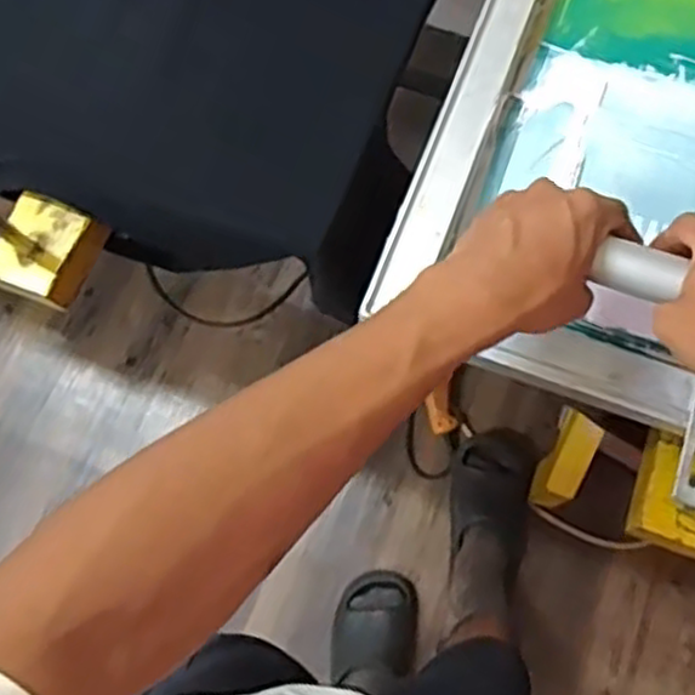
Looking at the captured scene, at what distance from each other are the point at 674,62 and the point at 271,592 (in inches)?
40.33

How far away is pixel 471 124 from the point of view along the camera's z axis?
559 millimetres

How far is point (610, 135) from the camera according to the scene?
57.7 centimetres

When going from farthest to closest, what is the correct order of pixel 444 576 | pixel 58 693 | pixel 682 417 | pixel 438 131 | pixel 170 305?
pixel 170 305 → pixel 444 576 → pixel 438 131 → pixel 682 417 → pixel 58 693

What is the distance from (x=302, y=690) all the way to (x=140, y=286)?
972 millimetres

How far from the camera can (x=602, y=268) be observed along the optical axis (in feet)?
1.434

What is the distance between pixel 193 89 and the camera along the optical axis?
0.622 metres

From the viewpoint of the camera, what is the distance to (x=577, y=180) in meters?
0.566

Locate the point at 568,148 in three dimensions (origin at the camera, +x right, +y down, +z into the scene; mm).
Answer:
(162, -146, 576)

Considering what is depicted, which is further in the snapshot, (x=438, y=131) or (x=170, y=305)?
(x=170, y=305)

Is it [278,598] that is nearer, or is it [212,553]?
[212,553]

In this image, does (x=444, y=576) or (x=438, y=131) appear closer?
(x=438, y=131)

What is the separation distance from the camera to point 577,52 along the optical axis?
59.5cm

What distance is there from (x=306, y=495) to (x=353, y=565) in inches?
40.85

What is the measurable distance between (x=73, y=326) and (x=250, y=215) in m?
0.935

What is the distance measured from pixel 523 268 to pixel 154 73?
14.34 inches

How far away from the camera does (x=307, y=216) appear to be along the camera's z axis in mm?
646

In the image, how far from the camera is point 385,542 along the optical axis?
4.464 ft

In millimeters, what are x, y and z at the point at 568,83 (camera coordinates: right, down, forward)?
(167, -200, 588)

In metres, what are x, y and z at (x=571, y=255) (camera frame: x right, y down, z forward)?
(0.114, -0.047, 0.408)

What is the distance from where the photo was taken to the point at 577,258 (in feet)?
1.347

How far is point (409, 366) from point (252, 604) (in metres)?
1.070

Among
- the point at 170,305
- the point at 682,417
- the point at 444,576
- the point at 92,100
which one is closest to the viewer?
the point at 682,417
